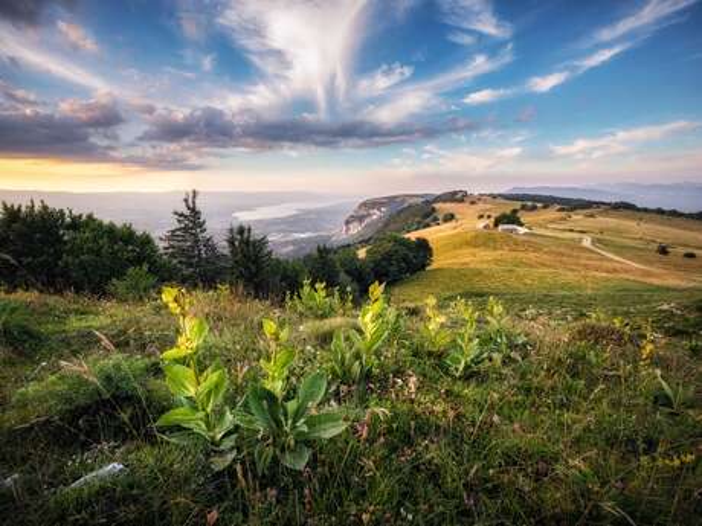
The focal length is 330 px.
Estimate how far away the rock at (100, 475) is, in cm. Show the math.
Opposite edges: (68, 486), (124, 465)
True size ≈ 34.6 cm
Size in pixels = sqrt((124 - 68)^2 + (486 - 465)^2) = 60 px
Depth = focal length * true size / size in pixels = 330 * 34.6 / 60 = 190.3 cm
